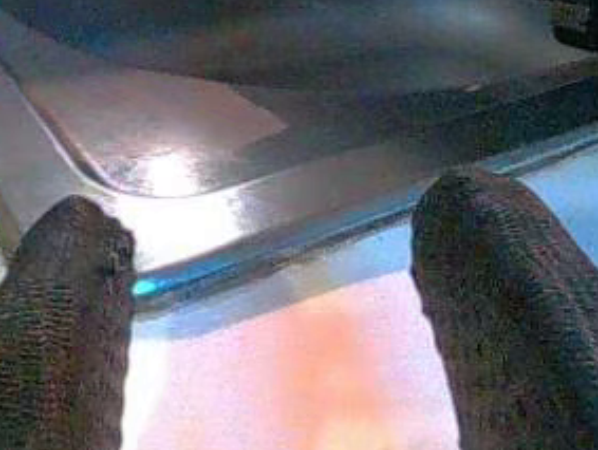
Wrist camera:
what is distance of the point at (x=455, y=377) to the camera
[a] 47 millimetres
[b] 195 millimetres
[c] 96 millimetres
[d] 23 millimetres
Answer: c
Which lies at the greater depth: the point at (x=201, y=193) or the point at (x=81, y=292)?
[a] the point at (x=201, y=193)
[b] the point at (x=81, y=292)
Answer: a
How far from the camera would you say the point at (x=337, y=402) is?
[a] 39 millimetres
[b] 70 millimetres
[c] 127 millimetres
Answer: c
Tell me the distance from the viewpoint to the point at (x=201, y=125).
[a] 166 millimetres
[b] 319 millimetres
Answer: a
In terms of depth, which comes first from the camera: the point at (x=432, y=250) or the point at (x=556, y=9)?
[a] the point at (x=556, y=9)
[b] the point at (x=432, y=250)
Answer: b
